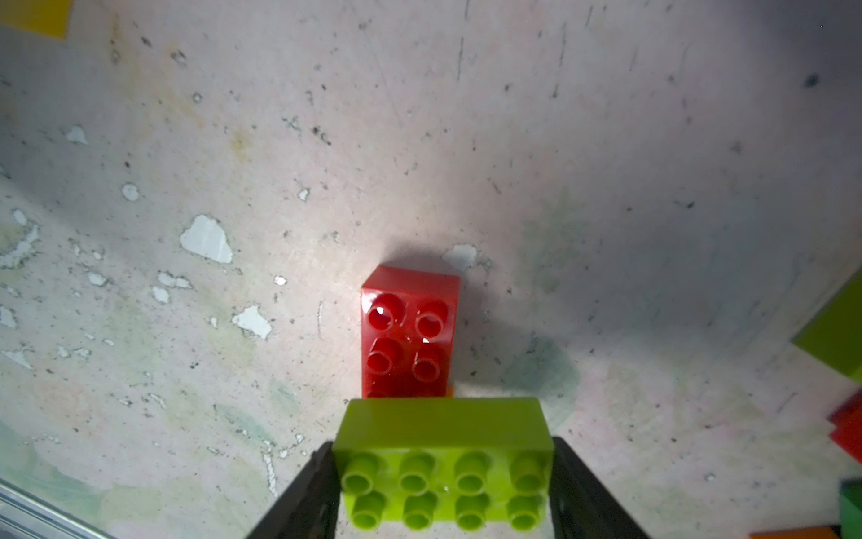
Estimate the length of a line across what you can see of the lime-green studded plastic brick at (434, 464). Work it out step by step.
Physical size ≈ 5.8 cm
Endpoints: (337, 464), (551, 464)
Apparent size = 551 − 337 = 214 px
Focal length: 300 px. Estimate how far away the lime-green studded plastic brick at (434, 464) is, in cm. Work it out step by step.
Depth = focal length × physical size ÷ apparent size = 300 × 5.8 ÷ 214 = 8.1 cm
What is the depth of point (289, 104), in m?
0.102
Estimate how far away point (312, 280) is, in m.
0.124
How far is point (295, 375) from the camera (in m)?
0.141
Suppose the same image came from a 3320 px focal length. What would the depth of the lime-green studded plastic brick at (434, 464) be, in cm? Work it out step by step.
Depth = focal length × physical size ÷ apparent size = 3320 × 5.8 ÷ 214 = 90.0 cm
